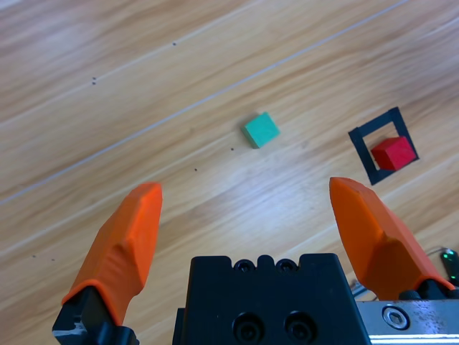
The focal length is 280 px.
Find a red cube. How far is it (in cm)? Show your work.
Location: (394, 152)
Opposite edges: (385, 140), (402, 167)
Apparent size = sqrt((402 - 385)^2 + (167 - 140)^2) = 32 px
Real size: about 5.2 cm
Depth = focal length * real size / apparent size = 280 * 5.2 / 32 = 45.5 cm
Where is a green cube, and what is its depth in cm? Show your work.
Location: (260, 131)
Opposite edges: (248, 139), (273, 122)
Apparent size = sqrt((273 - 248)^2 + (139 - 122)^2) = 30 px
Real size: about 4.5 cm
Depth = focal length * real size / apparent size = 280 * 4.5 / 30 = 42.0 cm
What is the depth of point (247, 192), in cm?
46.3
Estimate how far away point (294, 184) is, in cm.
47.1
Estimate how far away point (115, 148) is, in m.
0.435
